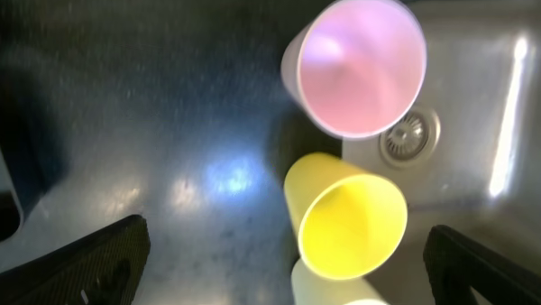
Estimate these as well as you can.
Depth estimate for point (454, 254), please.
Around 8.1 centimeters
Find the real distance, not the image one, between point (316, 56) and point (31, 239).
Around 26.6 centimeters
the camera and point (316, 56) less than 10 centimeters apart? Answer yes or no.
No
